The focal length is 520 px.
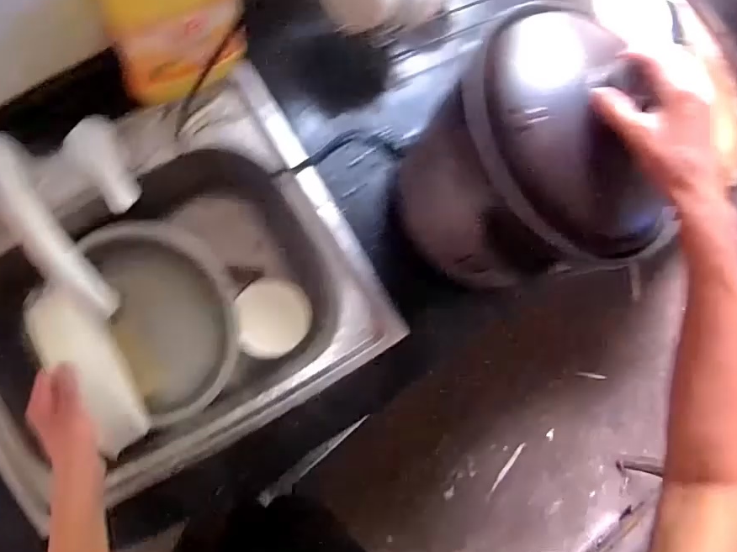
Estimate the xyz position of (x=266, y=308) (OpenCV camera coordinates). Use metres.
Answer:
(-0.140, 0.046, 0.706)

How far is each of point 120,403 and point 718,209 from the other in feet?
1.896

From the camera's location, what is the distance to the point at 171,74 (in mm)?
527

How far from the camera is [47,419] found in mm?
402

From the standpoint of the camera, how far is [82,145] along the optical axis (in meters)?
0.462

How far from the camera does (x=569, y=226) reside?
406 millimetres

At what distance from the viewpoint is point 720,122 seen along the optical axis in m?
0.741

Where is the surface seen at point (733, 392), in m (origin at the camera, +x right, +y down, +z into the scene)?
(0.261, 0.091, 0.294)

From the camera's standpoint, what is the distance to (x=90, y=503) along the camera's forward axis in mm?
377

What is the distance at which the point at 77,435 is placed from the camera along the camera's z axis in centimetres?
40.4

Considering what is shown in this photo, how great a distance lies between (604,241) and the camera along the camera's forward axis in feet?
1.358

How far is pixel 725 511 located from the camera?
0.257 metres

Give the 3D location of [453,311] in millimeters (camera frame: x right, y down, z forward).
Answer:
(223, 94, 1345)
